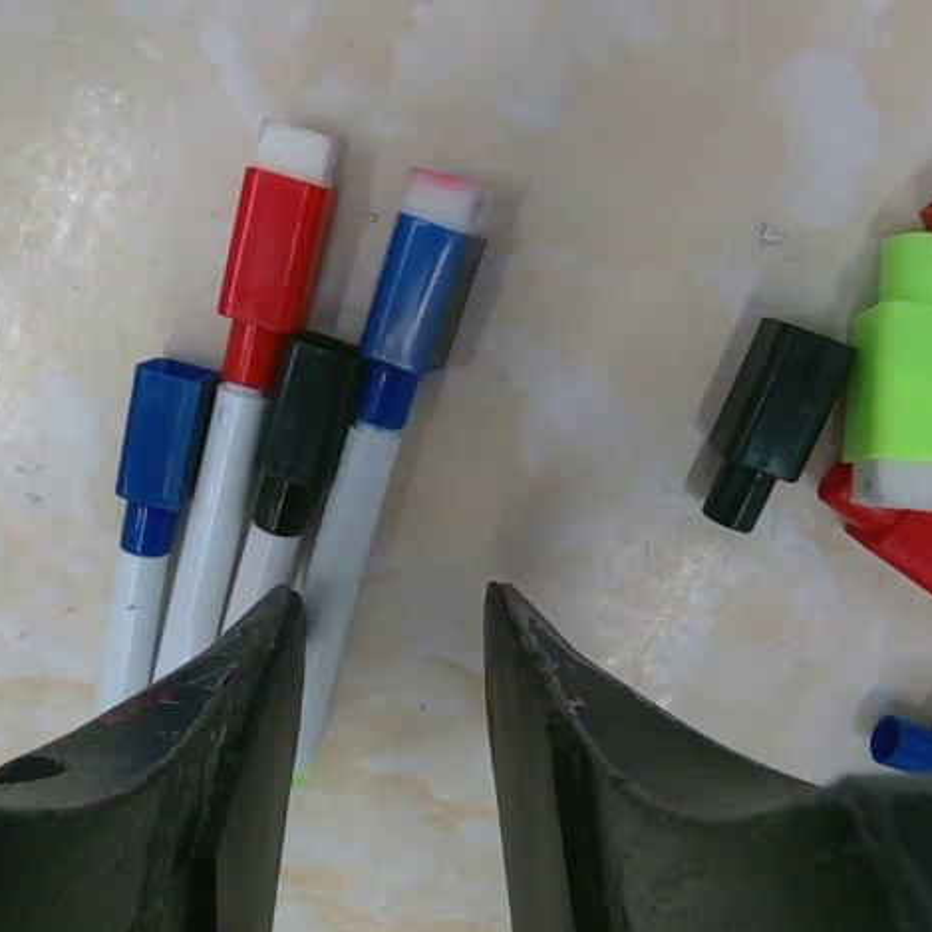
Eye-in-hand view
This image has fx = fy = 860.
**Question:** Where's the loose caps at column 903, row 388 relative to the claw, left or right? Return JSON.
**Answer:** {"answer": "right"}

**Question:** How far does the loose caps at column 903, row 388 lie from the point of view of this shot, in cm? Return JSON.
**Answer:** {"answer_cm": 12.6}

